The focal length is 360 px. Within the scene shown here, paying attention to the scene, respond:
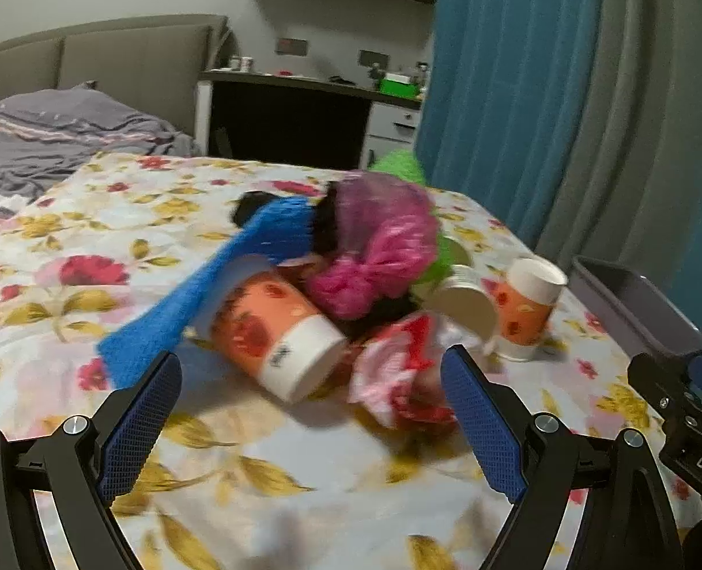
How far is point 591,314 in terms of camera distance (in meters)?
0.399

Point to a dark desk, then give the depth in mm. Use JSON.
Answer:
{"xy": [292, 117], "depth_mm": 1465}

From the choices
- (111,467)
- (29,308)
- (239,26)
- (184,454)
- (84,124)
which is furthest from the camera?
(239,26)

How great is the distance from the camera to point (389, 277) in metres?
0.204

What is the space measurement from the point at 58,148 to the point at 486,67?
1509 mm

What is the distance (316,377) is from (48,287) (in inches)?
9.81

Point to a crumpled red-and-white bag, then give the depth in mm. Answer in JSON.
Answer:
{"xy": [396, 370], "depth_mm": 170}

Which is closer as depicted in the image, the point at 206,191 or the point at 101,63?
the point at 206,191

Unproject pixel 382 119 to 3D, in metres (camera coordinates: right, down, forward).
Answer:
(0.145, -0.678, 1.335)

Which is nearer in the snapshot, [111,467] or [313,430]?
[111,467]

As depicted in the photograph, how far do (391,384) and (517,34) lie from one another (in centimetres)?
99.2

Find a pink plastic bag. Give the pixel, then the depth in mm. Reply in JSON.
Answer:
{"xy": [374, 250], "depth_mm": 199}

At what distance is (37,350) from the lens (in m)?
0.173

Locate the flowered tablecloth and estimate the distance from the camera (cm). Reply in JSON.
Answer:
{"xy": [27, 307], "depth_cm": 19.2}

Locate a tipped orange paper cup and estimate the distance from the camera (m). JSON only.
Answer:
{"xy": [282, 337], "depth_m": 0.186}

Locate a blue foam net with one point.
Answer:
(193, 288)

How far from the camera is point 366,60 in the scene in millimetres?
1650

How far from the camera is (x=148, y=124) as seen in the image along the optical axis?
117.5 centimetres

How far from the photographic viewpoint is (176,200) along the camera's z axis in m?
0.425

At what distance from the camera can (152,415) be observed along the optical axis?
0.271ft

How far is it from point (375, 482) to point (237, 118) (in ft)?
5.548

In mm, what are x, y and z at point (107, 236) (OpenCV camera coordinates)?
(-265, -50, 315)

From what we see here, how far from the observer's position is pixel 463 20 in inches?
37.08
